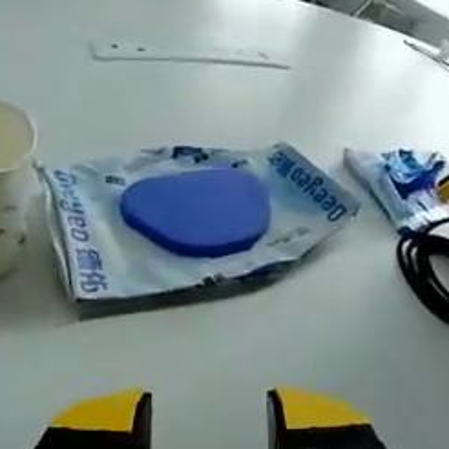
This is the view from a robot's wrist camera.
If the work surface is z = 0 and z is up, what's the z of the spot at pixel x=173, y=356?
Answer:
0.000 m
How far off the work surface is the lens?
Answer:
0.183 m
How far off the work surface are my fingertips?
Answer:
0.062 m
